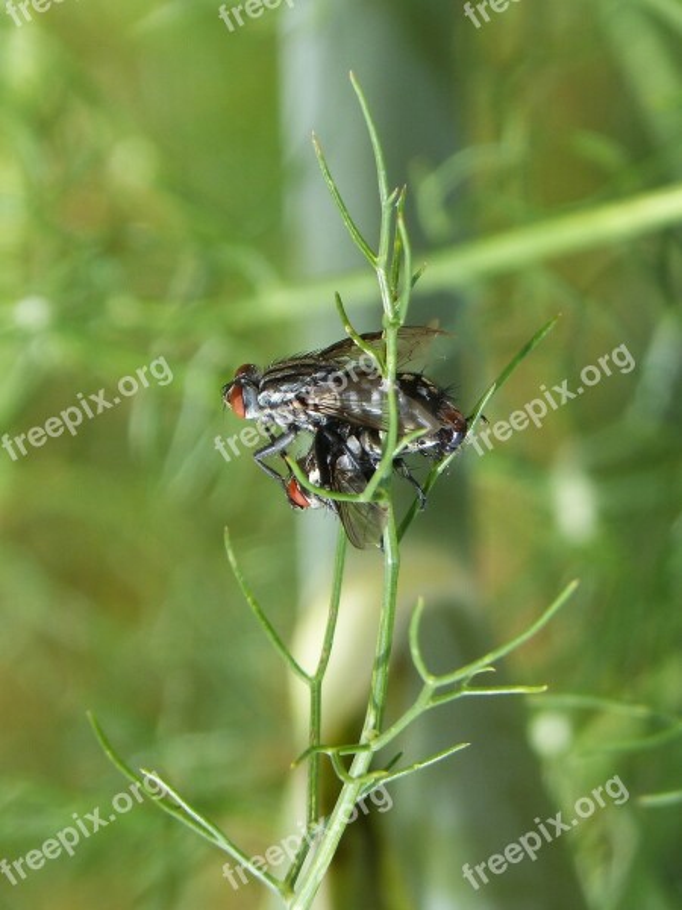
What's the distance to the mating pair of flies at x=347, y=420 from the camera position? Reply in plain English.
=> The mating pair of flies at x=347, y=420 has a depth from the camera of 81 mm.
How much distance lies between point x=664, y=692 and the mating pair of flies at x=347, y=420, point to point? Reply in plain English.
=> The direct distance between point x=664, y=692 and the mating pair of flies at x=347, y=420 works out to 47 mm.
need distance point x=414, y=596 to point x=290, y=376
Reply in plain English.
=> The direct distance between point x=414, y=596 and point x=290, y=376 works out to 13 mm.
